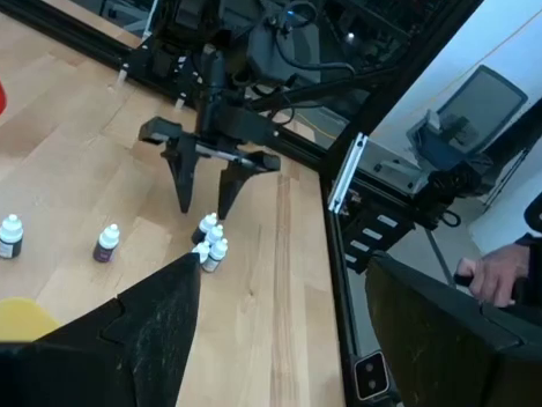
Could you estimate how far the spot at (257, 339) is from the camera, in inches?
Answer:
15.9 in
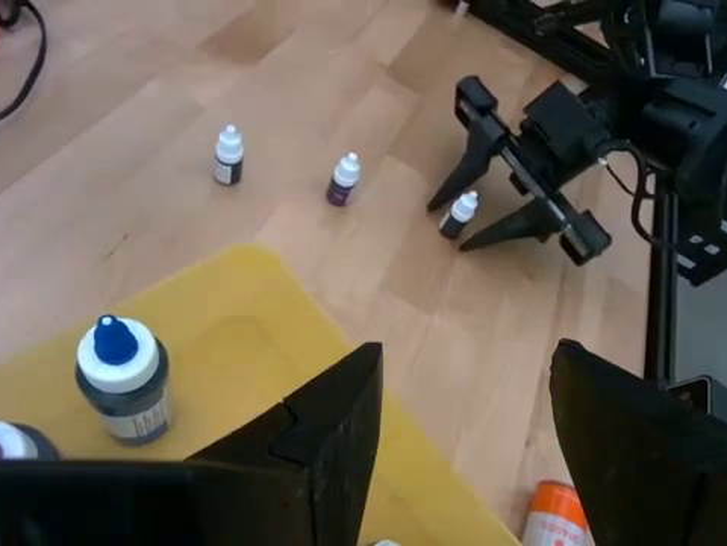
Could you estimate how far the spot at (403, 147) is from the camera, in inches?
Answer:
17.9 in
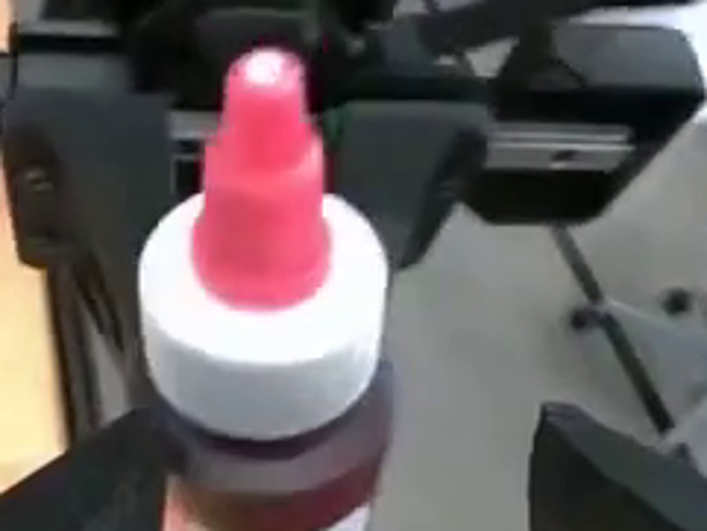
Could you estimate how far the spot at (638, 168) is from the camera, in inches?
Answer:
8.7 in
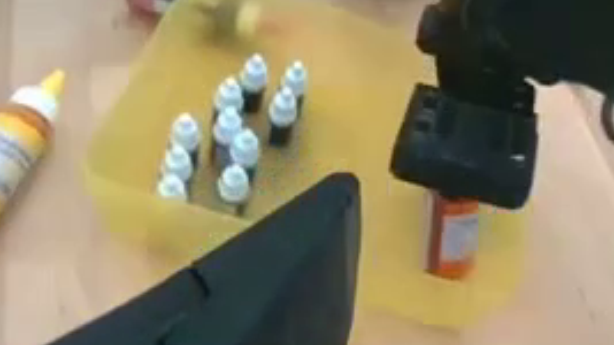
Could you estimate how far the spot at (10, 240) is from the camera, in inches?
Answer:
18.5 in
